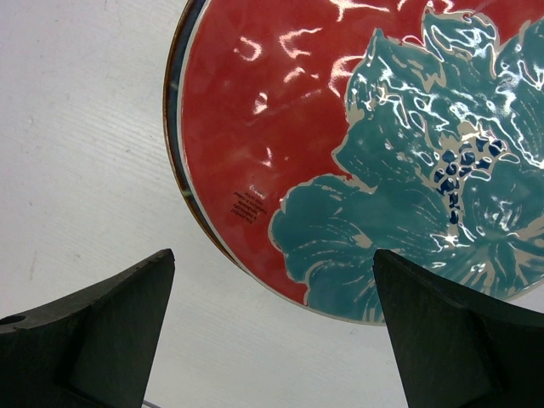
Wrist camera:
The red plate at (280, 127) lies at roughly 18.0 centimeters from the camera.
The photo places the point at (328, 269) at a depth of 19.2 centimeters.
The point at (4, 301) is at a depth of 29.8 centimeters.
